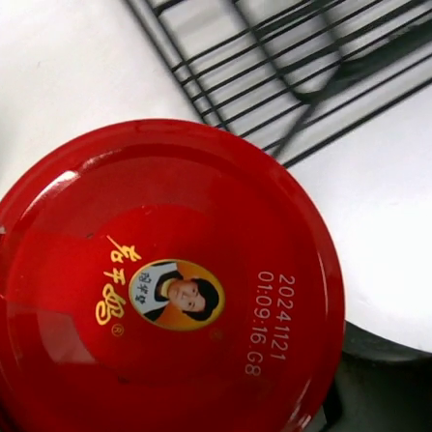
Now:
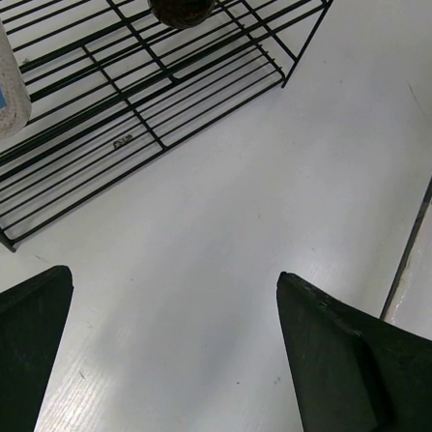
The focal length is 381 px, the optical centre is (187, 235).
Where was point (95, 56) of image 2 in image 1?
out of view
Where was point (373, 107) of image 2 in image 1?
out of view
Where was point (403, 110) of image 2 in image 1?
out of view
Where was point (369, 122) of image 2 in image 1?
out of view
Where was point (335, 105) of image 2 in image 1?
out of view
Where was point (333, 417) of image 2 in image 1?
on the gripper
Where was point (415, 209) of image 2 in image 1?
out of view
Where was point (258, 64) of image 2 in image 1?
out of view
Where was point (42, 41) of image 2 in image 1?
out of view
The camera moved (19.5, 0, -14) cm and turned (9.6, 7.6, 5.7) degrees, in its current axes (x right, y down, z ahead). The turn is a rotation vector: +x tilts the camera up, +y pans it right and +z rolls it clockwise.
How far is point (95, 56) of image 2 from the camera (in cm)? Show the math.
In image 1: out of view, so can't triangulate
Estimated depth ≈ 50.6 cm
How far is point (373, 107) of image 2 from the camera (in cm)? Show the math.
In image 1: out of view, so can't triangulate
Estimated depth ≈ 56.0 cm
